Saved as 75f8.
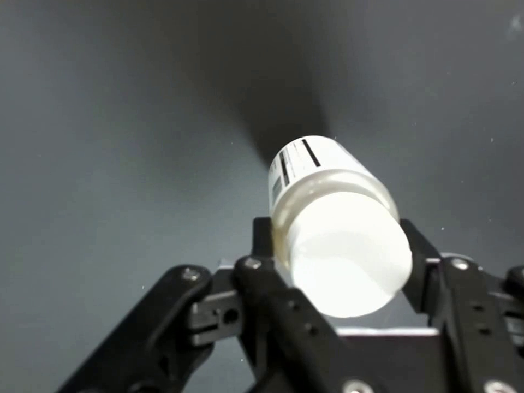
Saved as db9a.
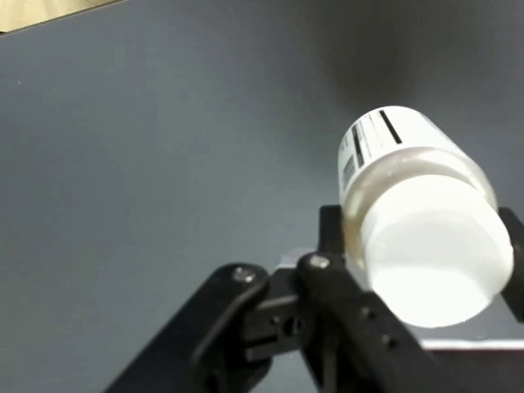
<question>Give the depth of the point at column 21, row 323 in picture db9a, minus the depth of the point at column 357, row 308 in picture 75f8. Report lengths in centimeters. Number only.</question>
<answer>24.6</answer>
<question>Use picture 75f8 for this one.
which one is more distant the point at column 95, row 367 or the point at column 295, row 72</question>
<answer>point at column 295, row 72</answer>
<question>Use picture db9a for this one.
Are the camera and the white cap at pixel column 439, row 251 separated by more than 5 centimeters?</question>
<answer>Yep</answer>
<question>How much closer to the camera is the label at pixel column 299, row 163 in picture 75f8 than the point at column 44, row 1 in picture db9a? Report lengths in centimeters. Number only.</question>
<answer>88.5</answer>
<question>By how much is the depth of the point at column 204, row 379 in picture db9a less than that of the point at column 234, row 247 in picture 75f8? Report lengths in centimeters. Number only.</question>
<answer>19.7</answer>
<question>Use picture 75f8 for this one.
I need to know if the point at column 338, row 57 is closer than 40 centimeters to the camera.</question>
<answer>Yep</answer>
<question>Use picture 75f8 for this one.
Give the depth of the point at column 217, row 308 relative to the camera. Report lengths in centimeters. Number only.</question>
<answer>11.4</answer>
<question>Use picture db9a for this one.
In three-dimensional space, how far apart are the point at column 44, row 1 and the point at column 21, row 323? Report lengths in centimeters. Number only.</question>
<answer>88.2</answer>
